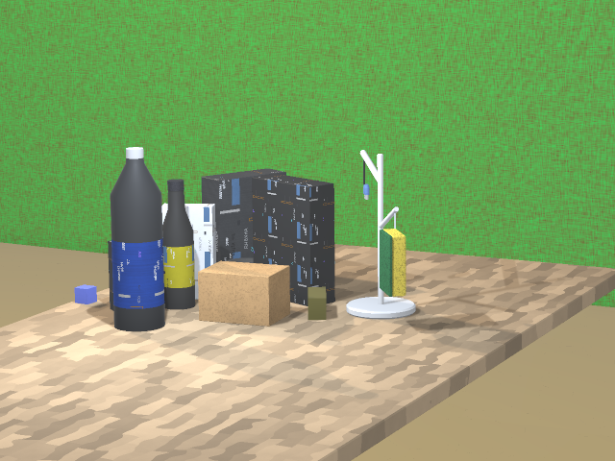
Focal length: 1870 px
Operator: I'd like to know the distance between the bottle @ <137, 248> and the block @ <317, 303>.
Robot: 1 foot
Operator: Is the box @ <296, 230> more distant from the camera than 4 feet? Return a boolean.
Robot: true
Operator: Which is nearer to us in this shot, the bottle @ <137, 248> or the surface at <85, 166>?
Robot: the bottle @ <137, 248>
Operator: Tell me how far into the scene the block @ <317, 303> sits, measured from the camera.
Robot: 11 feet
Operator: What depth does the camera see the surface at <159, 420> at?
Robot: 9 feet
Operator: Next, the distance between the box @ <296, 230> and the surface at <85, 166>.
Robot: 13 feet
